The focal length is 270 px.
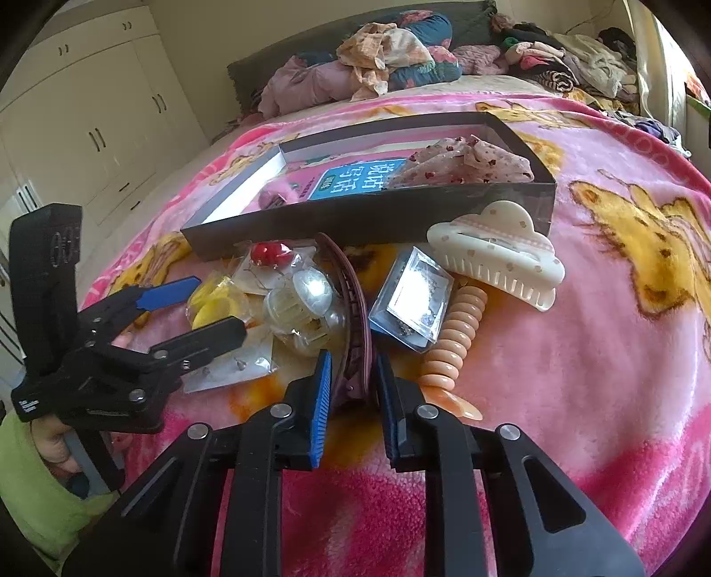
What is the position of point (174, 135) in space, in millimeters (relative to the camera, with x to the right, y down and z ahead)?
(-1781, -1558, 1948)

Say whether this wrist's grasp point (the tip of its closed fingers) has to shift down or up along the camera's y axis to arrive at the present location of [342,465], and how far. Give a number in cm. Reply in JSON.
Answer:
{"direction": "down", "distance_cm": 3.9}

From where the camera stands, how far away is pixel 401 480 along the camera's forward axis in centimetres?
9.0

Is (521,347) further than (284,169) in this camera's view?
No

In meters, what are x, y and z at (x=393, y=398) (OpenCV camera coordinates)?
(0.013, 0.034, 0.082)

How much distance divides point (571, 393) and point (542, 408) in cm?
1.6

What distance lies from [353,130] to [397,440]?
36.7 centimetres

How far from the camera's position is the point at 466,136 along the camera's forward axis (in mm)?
284

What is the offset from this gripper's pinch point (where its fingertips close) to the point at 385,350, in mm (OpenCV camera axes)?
(15, -7, 4)

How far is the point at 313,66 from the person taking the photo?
102.0 centimetres

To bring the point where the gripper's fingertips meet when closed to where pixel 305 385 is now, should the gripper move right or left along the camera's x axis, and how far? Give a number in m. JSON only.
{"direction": "left", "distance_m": 0.018}

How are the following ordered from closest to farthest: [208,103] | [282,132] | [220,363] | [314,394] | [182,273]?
[314,394]
[220,363]
[182,273]
[282,132]
[208,103]

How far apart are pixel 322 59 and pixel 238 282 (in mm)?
1949

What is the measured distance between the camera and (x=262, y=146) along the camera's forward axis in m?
0.575

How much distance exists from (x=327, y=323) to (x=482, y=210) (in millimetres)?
105

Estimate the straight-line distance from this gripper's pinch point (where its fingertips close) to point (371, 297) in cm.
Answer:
4.2

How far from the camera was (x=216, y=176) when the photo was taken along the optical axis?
53.4cm

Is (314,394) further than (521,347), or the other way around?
(521,347)

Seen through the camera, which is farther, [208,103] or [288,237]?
[208,103]

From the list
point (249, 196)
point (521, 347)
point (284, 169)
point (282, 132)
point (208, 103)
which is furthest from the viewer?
point (208, 103)

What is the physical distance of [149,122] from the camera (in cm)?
164.1

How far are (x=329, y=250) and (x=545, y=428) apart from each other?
14.1cm

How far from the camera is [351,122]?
496 millimetres

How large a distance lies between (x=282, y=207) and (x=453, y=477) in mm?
172

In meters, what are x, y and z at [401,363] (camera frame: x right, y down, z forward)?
(0.023, 0.035, 0.128)

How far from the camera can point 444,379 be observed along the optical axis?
4.24 inches

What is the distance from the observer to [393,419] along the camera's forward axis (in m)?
0.073
